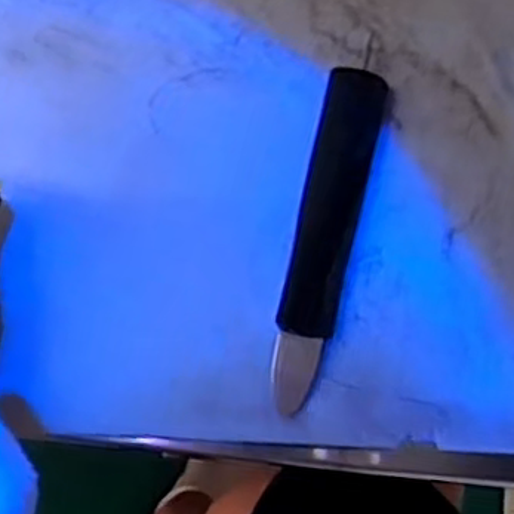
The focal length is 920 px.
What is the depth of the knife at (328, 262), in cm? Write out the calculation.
Edge pixels: (364, 68), (280, 415)
Physical size across the line of sight ≈ 16.9 cm
Size in pixels = √((364 - 280)² + (415 - 68)²) = 357 px
Distance from the camera = focal length × physical size / size in pixels = 920 × 16.9 / 357 = 43.6 cm
